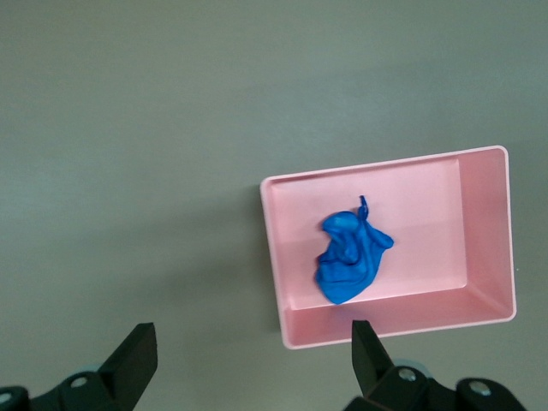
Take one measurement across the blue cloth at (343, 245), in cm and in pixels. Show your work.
Actual span: about 12.6 cm
Edge pixels: (326, 218), (369, 284)
Span in the image = sqrt((369 - 326)^2 + (284 - 218)^2) = 79 px
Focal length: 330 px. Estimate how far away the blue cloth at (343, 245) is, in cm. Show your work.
Distance = focal length * actual span / span in the image = 330 * 12.6 / 79 = 52.6 cm
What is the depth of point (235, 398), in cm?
57.8
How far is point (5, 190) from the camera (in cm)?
53.2
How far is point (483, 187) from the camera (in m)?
0.47
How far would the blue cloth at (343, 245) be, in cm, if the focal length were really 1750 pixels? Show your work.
Distance = focal length * actual span / span in the image = 1750 * 12.6 / 79 = 279.1 cm
